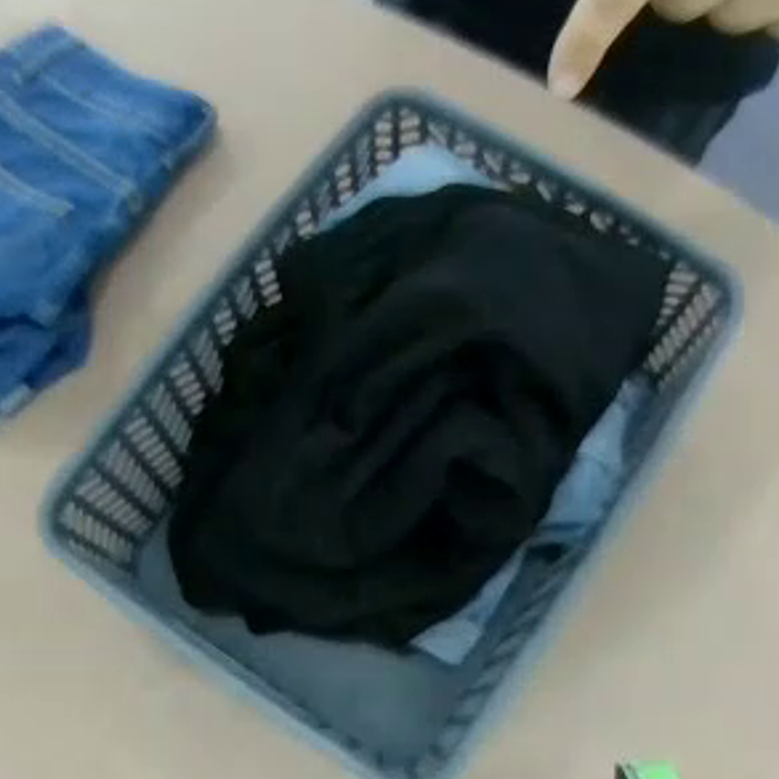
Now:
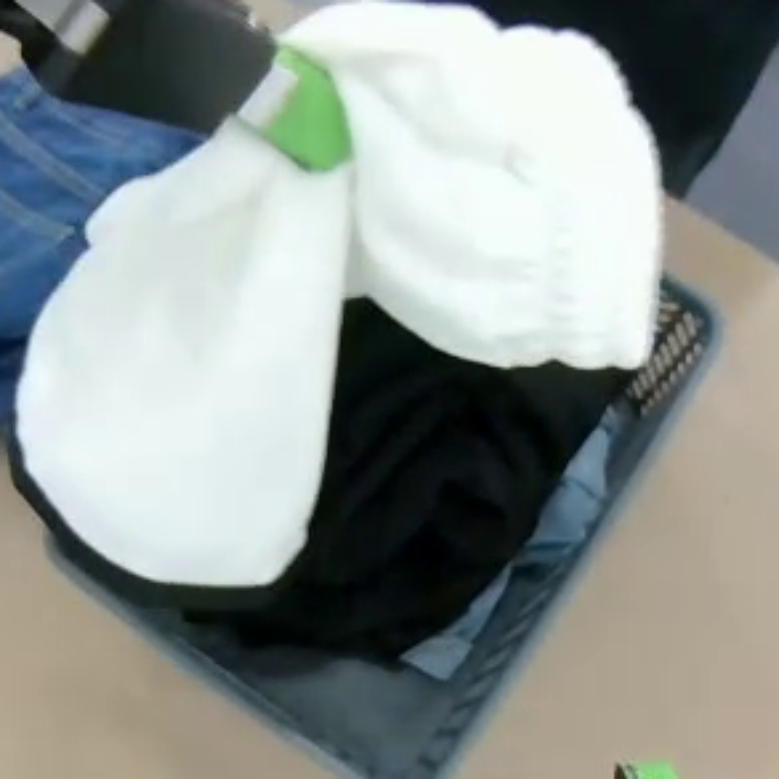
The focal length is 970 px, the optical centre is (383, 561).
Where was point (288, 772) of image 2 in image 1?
[295, 760]
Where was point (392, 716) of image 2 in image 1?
[401, 704]
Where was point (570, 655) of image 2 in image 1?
[585, 638]
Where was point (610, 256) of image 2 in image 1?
moved
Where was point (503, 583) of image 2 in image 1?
[516, 565]
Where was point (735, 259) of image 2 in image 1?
[754, 229]
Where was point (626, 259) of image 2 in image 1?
moved
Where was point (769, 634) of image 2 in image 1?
out of view
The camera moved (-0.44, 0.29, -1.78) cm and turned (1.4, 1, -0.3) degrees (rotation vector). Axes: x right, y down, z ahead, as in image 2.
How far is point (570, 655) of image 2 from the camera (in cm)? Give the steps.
Match in image 1: (585, 638)
Lens distortion: small
Without the rotation = (585, 638) rotated by (-1.4, -1, 0.3) degrees = (567, 663)
Disparity in y = 663 − 655 = 8 px, too small to triangulate
Depth by eye ≈ 55.6 cm
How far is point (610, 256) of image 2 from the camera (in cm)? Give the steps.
Match in image 1: it moved, so can't triangulate
Depth by eye ≈ 24.2 cm
